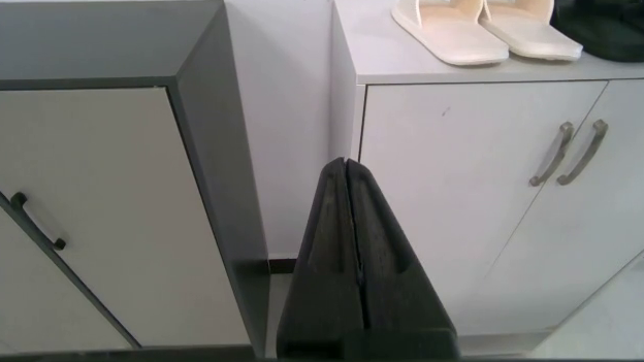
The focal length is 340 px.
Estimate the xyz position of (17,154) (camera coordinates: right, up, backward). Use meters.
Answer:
(-0.278, 0.024, -0.301)

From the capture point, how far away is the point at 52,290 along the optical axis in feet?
1.458

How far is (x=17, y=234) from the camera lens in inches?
14.51

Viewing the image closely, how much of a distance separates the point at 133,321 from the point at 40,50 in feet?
1.309

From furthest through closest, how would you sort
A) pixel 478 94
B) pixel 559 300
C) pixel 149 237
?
pixel 559 300, pixel 149 237, pixel 478 94

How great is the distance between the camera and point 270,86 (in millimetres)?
502

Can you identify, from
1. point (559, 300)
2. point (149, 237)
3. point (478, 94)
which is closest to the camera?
point (478, 94)

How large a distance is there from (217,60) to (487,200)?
0.345 m

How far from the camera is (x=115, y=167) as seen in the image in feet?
1.040

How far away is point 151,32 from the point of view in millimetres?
339

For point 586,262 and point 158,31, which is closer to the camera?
point 158,31

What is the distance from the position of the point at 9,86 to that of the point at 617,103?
0.504 meters

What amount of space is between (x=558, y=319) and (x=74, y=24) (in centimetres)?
82.9

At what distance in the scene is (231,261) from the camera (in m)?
0.438

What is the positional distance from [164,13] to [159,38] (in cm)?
8.1

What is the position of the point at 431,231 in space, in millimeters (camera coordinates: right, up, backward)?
(129, -60, -395)

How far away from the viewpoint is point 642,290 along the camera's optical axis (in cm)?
75.3

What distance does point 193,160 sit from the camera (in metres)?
0.324

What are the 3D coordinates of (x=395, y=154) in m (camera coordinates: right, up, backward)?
(0.069, 0.025, -0.316)

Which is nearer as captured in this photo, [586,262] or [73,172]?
[73,172]

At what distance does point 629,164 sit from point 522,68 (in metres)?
0.174

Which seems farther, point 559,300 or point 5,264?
point 559,300

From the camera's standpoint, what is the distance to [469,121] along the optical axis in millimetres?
296
